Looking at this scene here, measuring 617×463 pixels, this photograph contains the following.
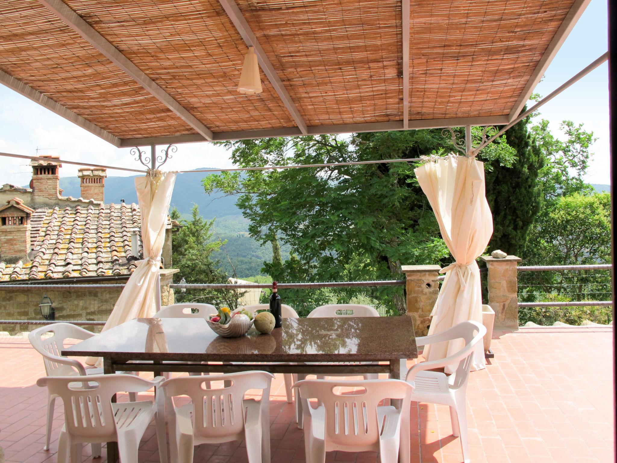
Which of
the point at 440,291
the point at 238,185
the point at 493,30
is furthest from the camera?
the point at 238,185

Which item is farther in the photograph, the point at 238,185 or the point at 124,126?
the point at 238,185

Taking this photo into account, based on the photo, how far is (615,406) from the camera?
668 millimetres

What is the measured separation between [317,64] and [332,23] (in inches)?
21.0

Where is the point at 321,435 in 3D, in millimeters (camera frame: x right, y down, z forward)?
(62, 957, 2430)

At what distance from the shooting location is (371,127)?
5059 millimetres

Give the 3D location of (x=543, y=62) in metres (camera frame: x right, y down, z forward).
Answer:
(1.74, -1.25, 3.82)

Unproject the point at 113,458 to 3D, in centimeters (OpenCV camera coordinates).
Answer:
(-110, 128, 293)

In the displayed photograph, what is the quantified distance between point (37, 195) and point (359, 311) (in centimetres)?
1095

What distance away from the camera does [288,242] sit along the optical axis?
11555 mm

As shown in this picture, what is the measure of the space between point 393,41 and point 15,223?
31.8 feet

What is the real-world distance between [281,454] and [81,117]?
12.0ft

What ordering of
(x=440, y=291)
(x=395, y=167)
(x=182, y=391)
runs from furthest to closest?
1. (x=395, y=167)
2. (x=440, y=291)
3. (x=182, y=391)

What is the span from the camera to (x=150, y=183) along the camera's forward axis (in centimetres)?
524

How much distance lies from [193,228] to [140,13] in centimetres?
2286

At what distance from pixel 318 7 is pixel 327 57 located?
597 mm

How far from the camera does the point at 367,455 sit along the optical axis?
3.19 metres

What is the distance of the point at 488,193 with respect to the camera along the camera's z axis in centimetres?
1160

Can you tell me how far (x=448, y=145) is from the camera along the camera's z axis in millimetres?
10867

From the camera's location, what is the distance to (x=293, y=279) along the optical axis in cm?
1218

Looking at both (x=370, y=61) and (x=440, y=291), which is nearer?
(x=370, y=61)

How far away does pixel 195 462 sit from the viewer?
10.4ft

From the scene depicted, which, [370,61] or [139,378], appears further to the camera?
[370,61]
